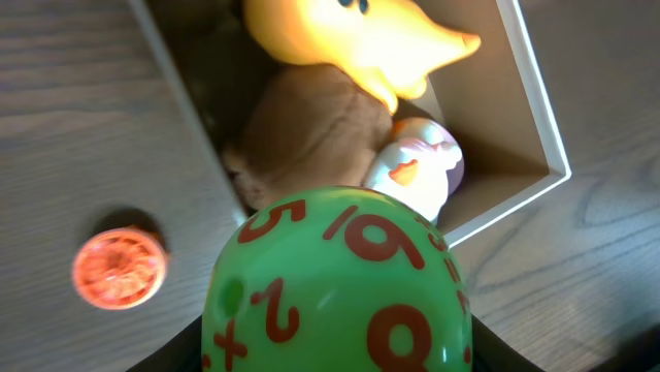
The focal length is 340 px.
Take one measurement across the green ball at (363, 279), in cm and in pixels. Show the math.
Actual size ~ 5.3 cm
Opposite edges: (211, 279), (460, 279)
Size in pixels = 460 - 211 = 249 px
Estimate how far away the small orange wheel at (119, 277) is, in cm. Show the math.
Actual size ~ 5.2 cm
Opposite edges: (119, 228), (119, 309)
Size in pixels = 309 - 228 = 81 px
Depth = focal length * actual size / size in pixels = 340 * 5.2 / 81 = 21.8 cm
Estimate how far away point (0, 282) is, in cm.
21.4
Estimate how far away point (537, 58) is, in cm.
31.2
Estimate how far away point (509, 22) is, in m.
0.198
